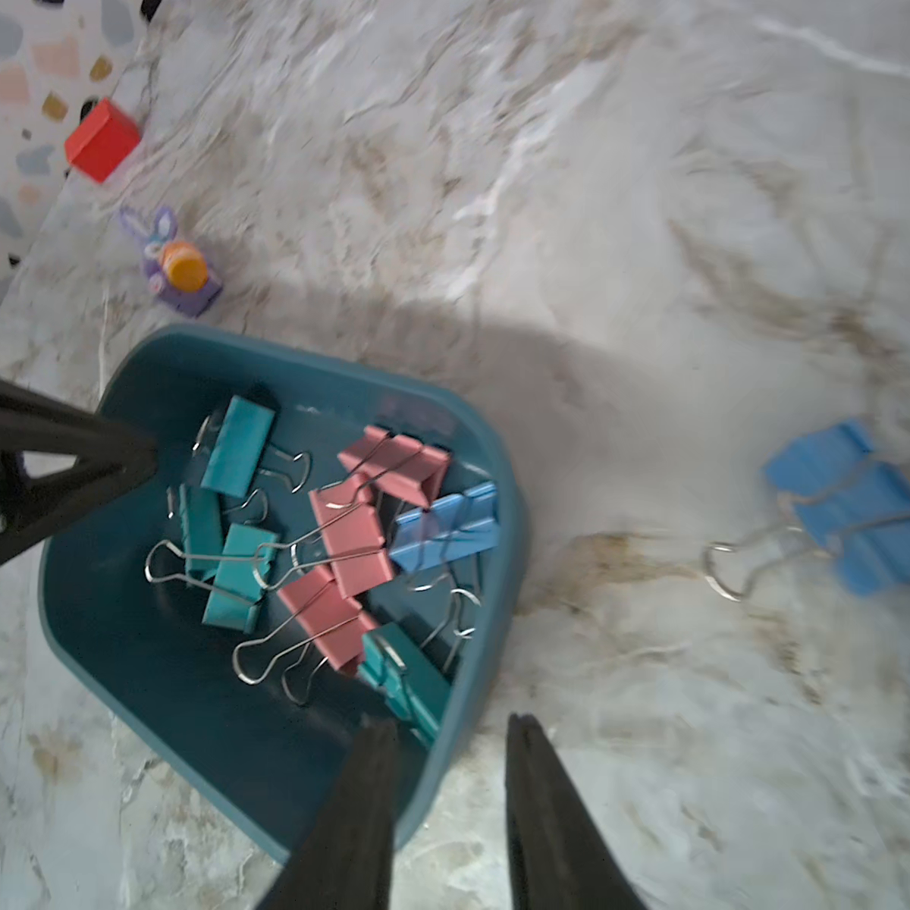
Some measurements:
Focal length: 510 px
Would a 12 centimeters advance along the gripper axis leave the fingertips short of the level of the purple-and-orange toy?

Yes

For moving the purple-and-orange toy to the dark teal storage box at 174,694, state the direction in the image: up or down.

down

Is the dark teal storage box at 174,694 located left of the jaws in this frame?

Yes

